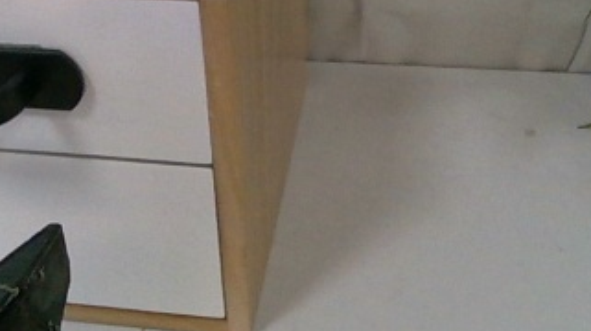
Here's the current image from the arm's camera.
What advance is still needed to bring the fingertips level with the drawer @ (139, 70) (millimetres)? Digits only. 186
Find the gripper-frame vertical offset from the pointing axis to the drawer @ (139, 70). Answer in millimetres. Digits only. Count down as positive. 78
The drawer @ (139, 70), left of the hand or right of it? left
